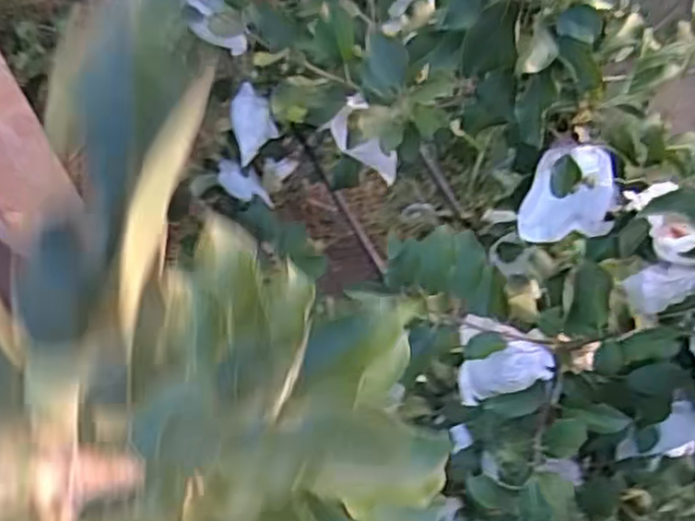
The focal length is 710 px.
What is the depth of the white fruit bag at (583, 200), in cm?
81.3
